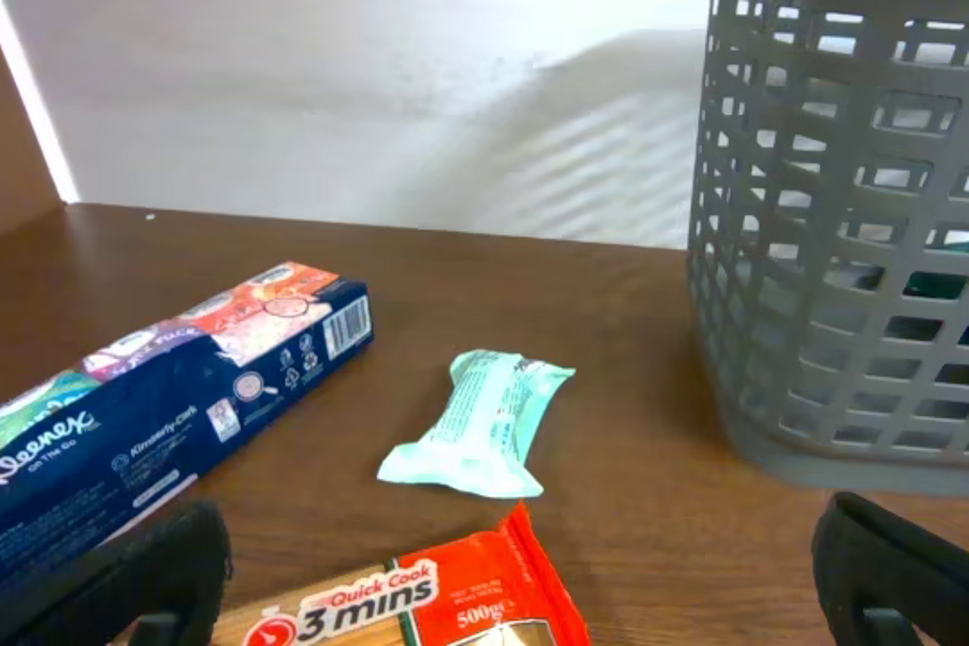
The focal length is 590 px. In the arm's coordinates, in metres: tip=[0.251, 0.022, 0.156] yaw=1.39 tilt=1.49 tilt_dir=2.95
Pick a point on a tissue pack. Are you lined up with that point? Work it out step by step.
Tissue pack: at (157, 422)
Going straight down, the gripper lands: below the picture
Gap right in the picture: about -0.179 m
Gap up in the picture: about 0.157 m
Picture right, in the arm's axes = (cos(yaw), sin(yaw)) = (cos(1.39), sin(1.39)) = (0.180, 0.984)
Picture up, in the arm's axes = (-sin(yaw), cos(yaw)) = (-0.984, 0.180)
Move = gap right * picture right + gap up * picture up = -0.179 * (0.180, 0.984) + 0.157 * (-0.984, 0.180) = (-0.187, -0.148) m
New position = tip + move = (0.251, 0.022) + (-0.187, -0.148) = (0.064, -0.126) m
Distance to move = sqrt((-0.187)^2 + (-0.148)^2) = 0.238 m
Lined up (within 0.02 m)? 0.238 >= 0.02, so no
